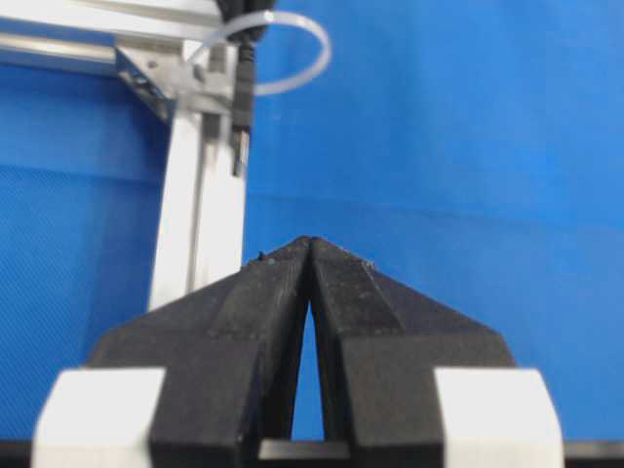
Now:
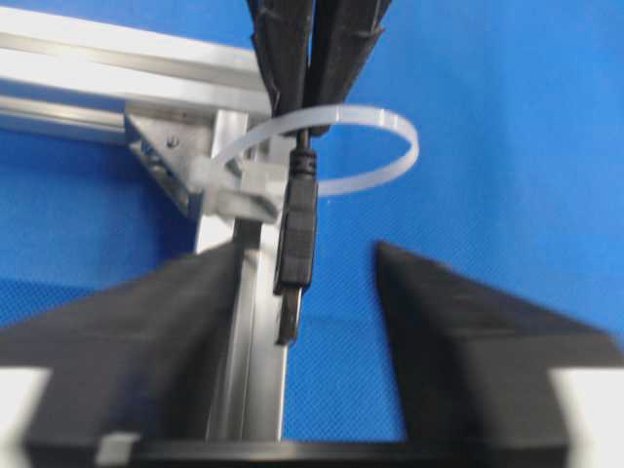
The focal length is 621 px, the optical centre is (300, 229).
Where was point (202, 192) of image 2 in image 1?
[176, 97]
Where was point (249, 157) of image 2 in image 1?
[210, 71]
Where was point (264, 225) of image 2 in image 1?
[223, 117]
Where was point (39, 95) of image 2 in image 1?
[49, 35]
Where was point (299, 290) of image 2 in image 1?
[243, 133]
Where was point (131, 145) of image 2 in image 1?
[120, 73]
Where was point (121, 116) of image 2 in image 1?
[112, 49]
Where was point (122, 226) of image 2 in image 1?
[117, 134]
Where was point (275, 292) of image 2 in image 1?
[229, 140]
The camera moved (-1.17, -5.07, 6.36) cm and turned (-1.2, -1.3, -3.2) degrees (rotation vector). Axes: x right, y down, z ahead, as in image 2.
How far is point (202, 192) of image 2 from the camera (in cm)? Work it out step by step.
Match in image 1: (176, 97)
Lens distortion: small
With the camera's turn undone = (176, 97) rotated by (1.2, 1.3, 3.2) degrees = (198, 78)
Parallax in y = 78 - 192 = -114 px
Pixels from centre = 78 - 229 = -151 px
Depth = (focal length * move down - pixels from centre * move ahead) / parallax = (621 * (-5.07) - (-151) * 6.36) / (-114) = (-3148.47 - (-960.36)) / (-114) = -2188.11 / (-114) = 19.2 cm
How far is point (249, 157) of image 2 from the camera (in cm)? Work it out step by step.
Match in image 1: (210, 71)
Lens distortion: small
With the camera's turn undone = (210, 71) rotated by (1.2, 1.3, 3.2) degrees = (233, 53)
Parallax in y = 53 - 157 = -104 px
Pixels from centre = 53 - 229 = -176 px
Depth = (focal length * move down - pixels from centre * move ahead) / parallax = (621 * (-5.07) - (-176) * 6.36) / (-104) = (-3148.47 - (-1119.36)) / (-104) = -2029.11 / (-104) = 19.5 cm
